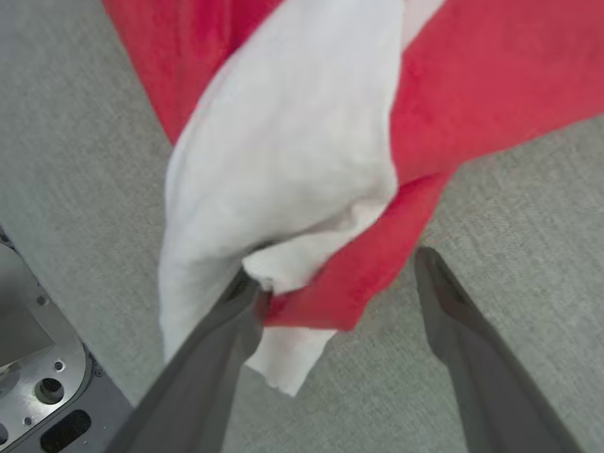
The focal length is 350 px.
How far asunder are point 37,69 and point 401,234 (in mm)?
134

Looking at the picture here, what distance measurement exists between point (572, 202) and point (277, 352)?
103 mm

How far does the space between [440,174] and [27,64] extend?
14.3 cm

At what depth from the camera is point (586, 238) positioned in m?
0.101

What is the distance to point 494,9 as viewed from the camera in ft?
0.289

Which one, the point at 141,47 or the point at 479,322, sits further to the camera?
the point at 141,47

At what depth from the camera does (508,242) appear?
0.341ft

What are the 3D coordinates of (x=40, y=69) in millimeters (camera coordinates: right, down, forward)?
(-89, -53, 121)

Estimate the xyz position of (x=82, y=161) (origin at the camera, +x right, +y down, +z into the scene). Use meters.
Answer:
(-0.074, -0.022, 0.122)

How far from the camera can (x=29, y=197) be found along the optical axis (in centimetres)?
12.8

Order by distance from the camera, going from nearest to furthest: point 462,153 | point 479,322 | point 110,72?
point 479,322 → point 462,153 → point 110,72

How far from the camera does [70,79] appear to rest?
120 mm

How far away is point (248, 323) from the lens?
3.36 inches

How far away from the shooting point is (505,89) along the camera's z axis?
0.299 ft

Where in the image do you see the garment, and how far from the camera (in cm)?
(515, 76), 9.0 cm

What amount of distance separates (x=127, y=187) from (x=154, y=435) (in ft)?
0.278

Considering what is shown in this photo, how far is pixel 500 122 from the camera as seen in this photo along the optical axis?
93 mm
